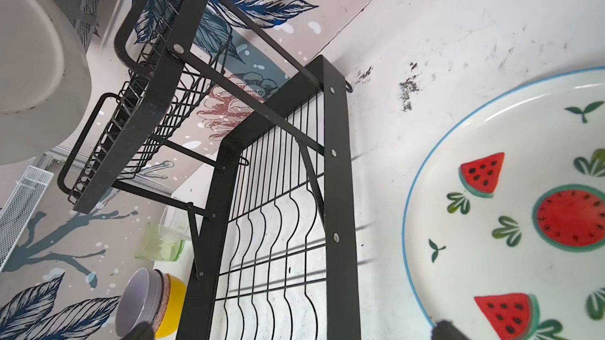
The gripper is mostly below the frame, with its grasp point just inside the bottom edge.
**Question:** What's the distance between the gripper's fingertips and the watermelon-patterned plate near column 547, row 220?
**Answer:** Approximately 19.8 cm.

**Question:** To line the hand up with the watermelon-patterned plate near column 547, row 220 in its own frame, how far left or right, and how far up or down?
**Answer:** Right: 17.3 cm, down: 2.2 cm.

